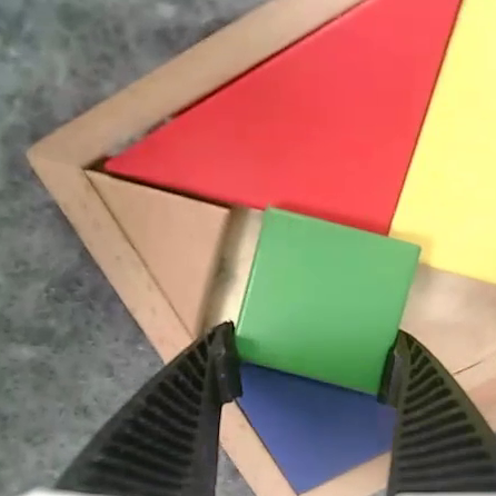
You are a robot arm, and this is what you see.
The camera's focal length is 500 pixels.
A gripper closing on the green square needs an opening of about 1.4 in.
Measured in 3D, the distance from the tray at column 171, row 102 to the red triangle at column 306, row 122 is 1.3 in.
